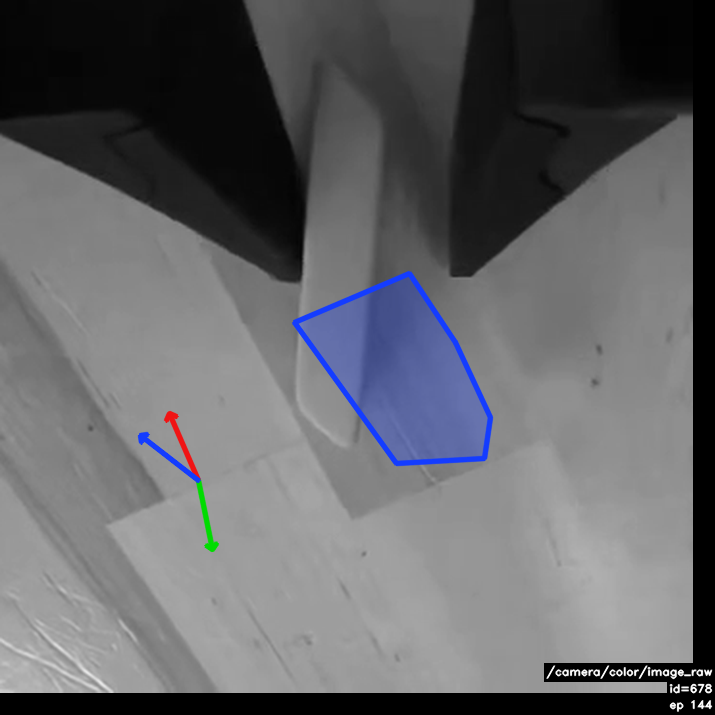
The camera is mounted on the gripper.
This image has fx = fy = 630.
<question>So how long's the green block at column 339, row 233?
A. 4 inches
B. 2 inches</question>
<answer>B. 2 inches</answer>
